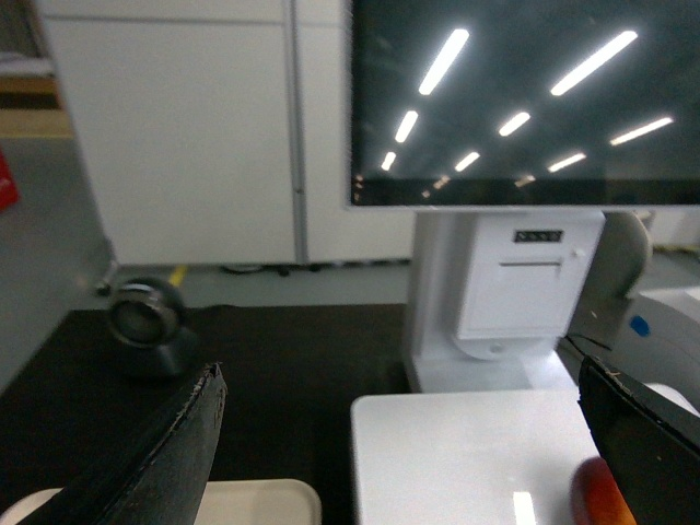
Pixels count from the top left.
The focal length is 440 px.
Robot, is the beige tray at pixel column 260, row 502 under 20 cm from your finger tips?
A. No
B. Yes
A
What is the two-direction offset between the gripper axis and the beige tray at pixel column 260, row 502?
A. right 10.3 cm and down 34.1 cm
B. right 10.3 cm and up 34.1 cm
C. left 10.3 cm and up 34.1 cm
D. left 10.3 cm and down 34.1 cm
D
